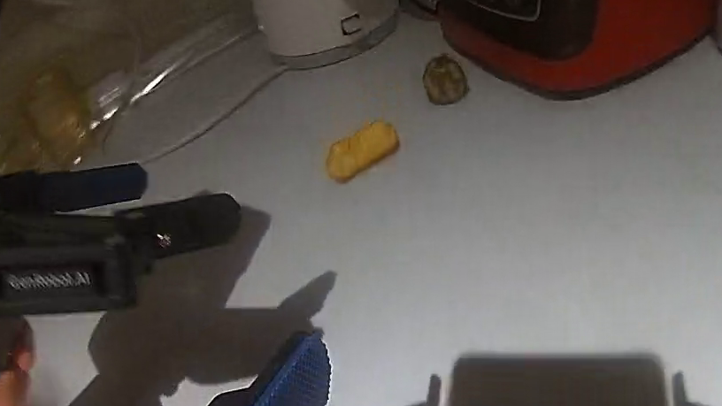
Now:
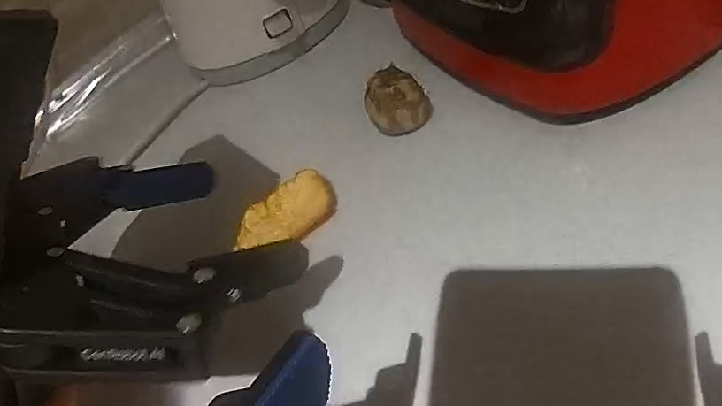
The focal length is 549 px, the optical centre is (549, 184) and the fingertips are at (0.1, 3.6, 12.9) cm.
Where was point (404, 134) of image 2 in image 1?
[448, 103]
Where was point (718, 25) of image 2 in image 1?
[676, 35]
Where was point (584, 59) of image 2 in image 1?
[577, 56]
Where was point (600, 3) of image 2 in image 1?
[588, 18]
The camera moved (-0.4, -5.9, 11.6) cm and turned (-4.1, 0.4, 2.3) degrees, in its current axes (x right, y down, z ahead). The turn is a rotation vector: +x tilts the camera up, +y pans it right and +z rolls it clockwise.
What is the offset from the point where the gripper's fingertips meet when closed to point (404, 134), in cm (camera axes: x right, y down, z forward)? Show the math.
Match in image 1: (448, 103)
Lens distortion: small
With the camera's turn undone = (448, 103) rotated by (4.1, -0.4, -2.3) degrees = (439, 67)
Parallax in y = 67 - 134 = -67 px
Pixels from centre = 67 - 184 = -117 px
Depth = (focal length * move down - pixels from centre * move ahead) / parallax = (549 * (-5.9) - (-117) * 11.6) / (-67) = (-3239.1 - (-1357.2)) / (-67) = -1881.9 / (-67) = 28.1 cm
Right of the camera ~ -7.6 cm
Down from the camera ~ -2.6 cm
Offset = (right, down, depth) - fingertips = (-7.6, -2.6, 28.1) - (0.1, 3.6, 12.9) = (-7.7, -6.2, 15.2) cm
Between the fingers? no
